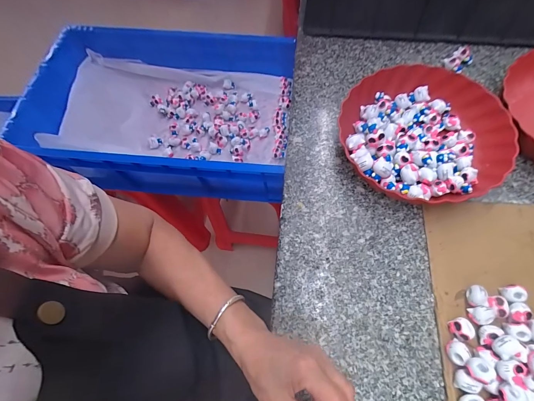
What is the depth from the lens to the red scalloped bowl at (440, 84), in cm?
40.8
